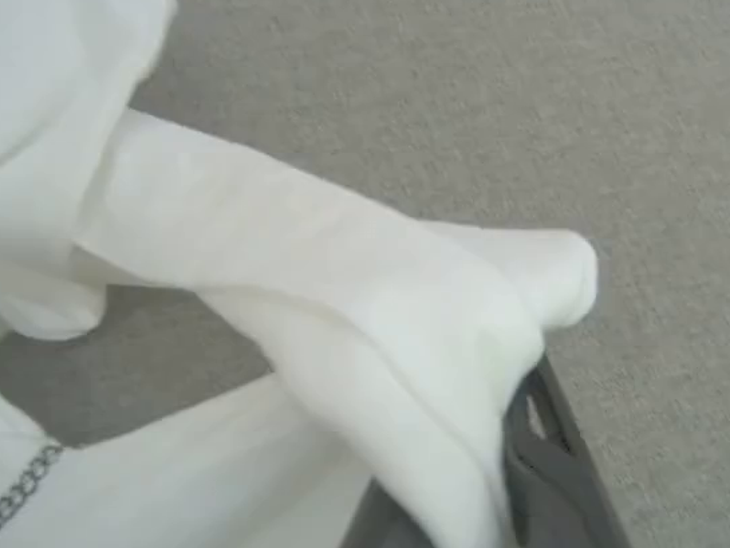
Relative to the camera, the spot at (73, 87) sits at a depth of 0.18 m.
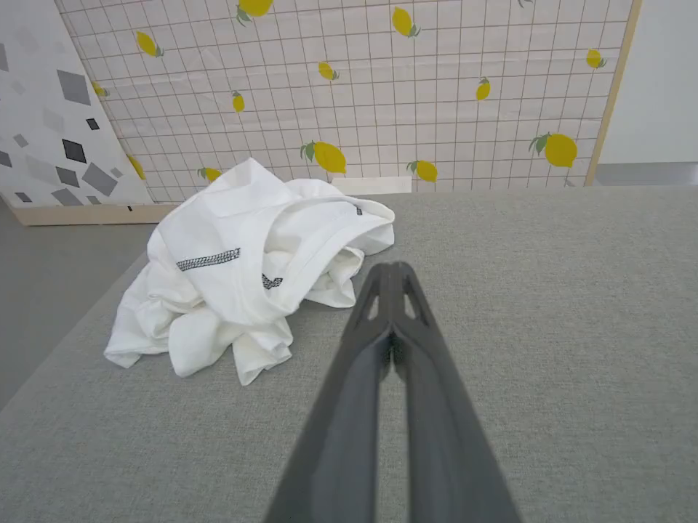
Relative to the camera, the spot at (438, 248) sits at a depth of 0.33 m.
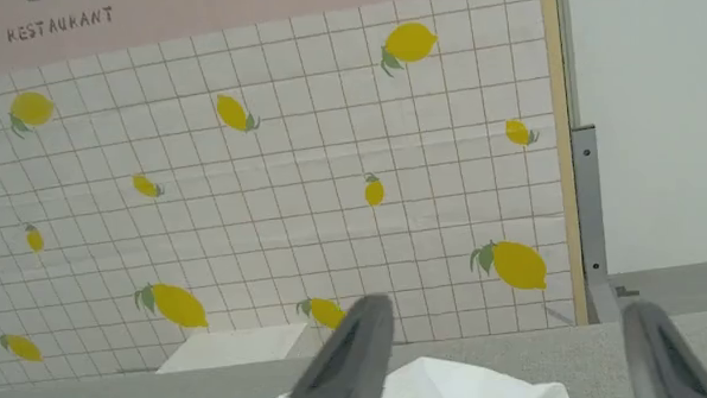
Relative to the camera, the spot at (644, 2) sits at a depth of 0.88 m.
